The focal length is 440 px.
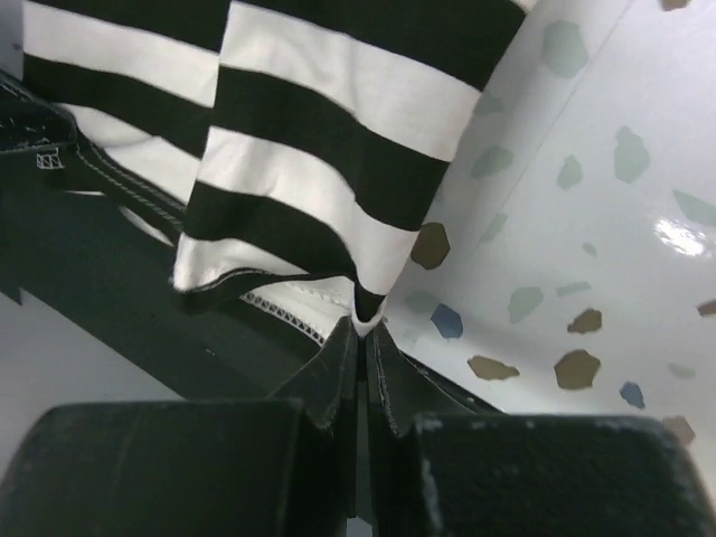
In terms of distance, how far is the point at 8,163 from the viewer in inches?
9.05

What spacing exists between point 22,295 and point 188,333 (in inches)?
5.49

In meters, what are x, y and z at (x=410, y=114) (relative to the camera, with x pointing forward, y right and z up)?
(0.118, 0.012, 0.043)

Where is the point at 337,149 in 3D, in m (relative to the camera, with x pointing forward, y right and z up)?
(0.138, -0.009, 0.039)

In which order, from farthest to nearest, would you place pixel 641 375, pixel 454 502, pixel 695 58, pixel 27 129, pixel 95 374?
1. pixel 95 374
2. pixel 27 129
3. pixel 641 375
4. pixel 695 58
5. pixel 454 502

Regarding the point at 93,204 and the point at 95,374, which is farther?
the point at 95,374

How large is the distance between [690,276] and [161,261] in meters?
0.218

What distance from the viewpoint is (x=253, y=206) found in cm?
15.4

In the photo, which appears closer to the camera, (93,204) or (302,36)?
(302,36)

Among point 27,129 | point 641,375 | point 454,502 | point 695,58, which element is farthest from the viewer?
point 27,129

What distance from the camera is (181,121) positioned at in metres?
0.166

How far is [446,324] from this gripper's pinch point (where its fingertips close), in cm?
4.1

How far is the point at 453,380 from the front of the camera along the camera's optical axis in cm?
18.4

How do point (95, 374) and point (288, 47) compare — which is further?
point (95, 374)

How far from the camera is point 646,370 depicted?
151 millimetres

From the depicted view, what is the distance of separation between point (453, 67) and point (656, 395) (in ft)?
0.430

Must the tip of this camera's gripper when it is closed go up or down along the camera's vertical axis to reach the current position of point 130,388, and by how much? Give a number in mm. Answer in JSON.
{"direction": "down", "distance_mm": 56}

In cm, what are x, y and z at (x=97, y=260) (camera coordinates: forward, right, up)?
(23.6, -14.5, 0.8)

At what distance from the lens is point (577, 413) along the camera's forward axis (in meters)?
0.171

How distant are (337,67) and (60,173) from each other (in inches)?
6.22

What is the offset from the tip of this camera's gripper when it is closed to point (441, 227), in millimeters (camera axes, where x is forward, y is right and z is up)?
(8, 28, 35)

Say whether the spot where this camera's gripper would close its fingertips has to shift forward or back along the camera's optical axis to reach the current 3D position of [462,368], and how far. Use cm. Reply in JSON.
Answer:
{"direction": "forward", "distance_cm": 3.1}

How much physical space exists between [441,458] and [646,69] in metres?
0.128

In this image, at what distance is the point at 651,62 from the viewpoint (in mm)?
114

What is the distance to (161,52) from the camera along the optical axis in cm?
15.9

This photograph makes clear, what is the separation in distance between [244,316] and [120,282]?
0.081 meters

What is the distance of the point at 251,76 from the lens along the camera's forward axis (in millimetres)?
136
